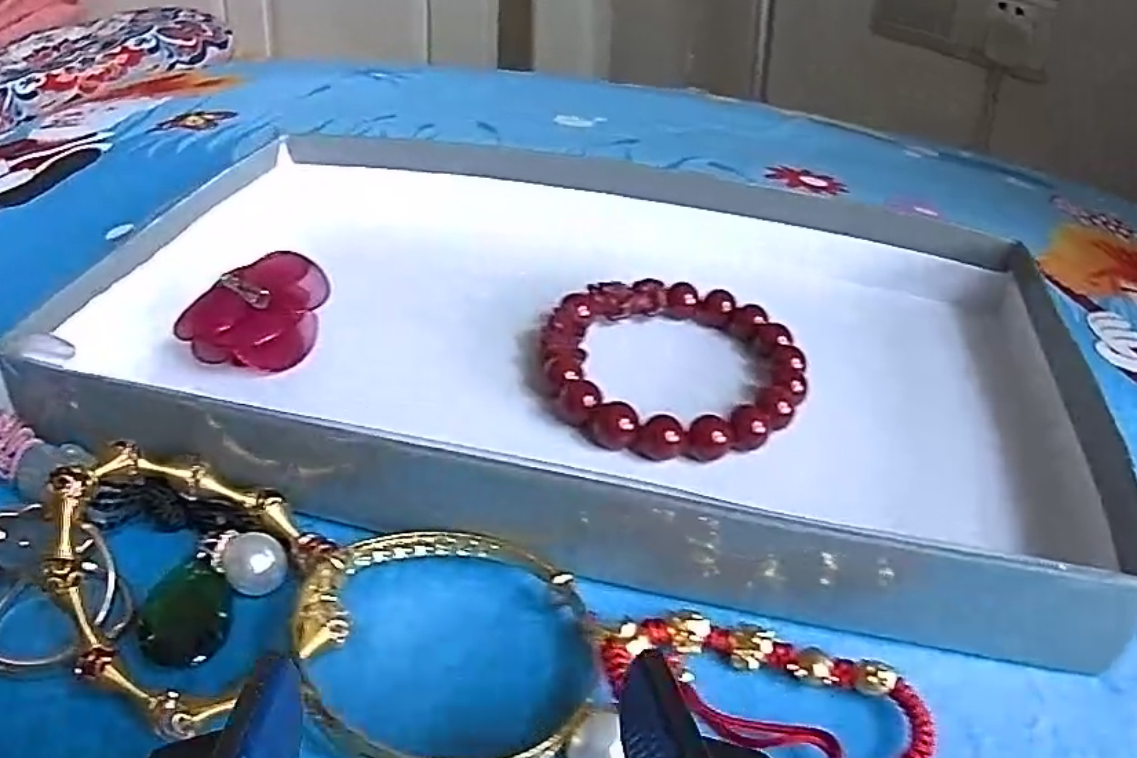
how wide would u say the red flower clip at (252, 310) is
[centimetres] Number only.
4.3
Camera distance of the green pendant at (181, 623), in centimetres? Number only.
16.8
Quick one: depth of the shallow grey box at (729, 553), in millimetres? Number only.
161
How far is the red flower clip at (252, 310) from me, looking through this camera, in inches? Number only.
9.0
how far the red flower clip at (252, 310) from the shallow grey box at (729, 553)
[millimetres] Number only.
144
